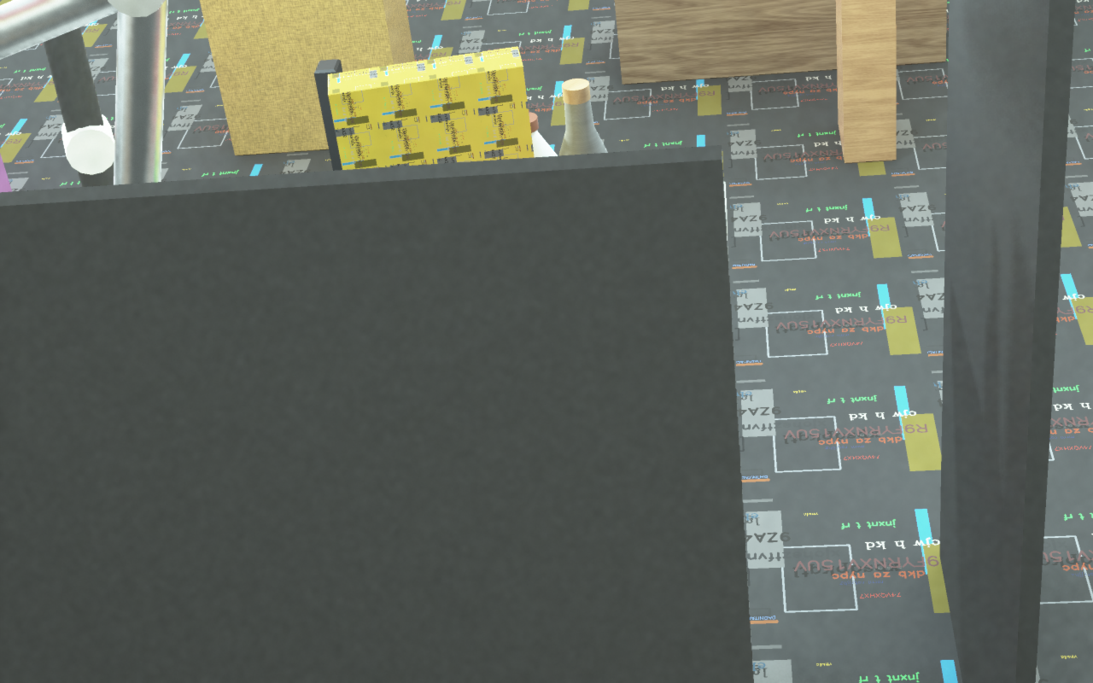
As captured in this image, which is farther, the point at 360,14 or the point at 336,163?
the point at 360,14

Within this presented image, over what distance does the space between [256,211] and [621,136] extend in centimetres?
261.8

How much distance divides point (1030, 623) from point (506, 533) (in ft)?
2.305

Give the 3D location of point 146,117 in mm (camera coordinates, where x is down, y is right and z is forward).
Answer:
(-214, -381, 1673)

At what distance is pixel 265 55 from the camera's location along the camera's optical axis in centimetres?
370.2

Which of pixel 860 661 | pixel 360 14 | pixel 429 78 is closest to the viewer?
pixel 429 78

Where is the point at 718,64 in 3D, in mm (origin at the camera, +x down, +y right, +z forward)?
(-614, 381, 3888)

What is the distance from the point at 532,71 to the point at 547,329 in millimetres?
2930

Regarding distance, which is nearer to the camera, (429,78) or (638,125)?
(429,78)

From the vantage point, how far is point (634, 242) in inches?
45.05

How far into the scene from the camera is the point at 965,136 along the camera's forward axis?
77.23 inches

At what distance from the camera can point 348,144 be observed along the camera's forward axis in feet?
6.050

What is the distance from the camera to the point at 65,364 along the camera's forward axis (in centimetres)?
123.0

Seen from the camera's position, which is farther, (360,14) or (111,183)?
(360,14)

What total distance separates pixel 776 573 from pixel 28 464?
56.40 inches

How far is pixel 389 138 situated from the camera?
184.6cm

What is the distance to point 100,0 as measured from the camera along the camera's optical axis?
1.607m

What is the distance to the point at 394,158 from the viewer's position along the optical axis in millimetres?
1859

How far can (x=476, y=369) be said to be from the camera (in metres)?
1.208

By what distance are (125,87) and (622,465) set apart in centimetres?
69.1

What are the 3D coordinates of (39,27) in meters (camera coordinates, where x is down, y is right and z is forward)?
(-0.292, -0.471, 1.633)

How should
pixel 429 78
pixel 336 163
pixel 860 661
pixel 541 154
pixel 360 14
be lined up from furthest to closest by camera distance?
pixel 360 14, pixel 336 163, pixel 860 661, pixel 541 154, pixel 429 78

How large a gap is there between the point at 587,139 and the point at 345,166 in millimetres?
272
